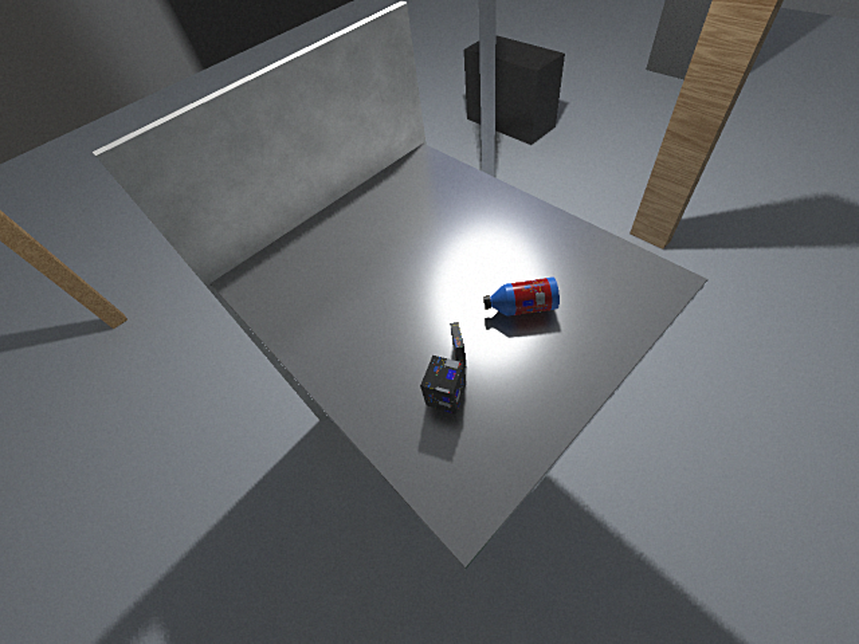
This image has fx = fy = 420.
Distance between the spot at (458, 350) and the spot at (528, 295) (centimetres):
18.8 cm
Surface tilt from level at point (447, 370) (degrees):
0°
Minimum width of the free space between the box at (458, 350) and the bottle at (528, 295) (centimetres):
8.0 cm
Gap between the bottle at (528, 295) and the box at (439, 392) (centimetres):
16.0 cm
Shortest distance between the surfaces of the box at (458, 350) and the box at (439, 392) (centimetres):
2.6 cm
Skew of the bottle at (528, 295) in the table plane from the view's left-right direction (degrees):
5°
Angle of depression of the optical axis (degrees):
54°
